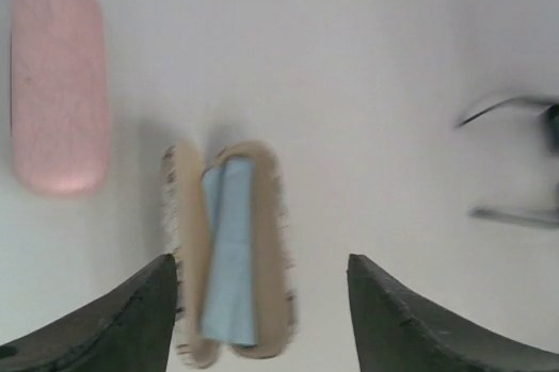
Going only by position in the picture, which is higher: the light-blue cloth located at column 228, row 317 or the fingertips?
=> The fingertips
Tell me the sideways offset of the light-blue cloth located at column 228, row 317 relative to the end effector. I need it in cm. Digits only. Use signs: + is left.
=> +2.7
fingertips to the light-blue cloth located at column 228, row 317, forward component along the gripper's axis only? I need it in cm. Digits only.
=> 7.4
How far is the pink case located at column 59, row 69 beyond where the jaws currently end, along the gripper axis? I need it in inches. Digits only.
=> 7.4
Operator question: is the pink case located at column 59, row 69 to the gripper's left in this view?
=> Yep
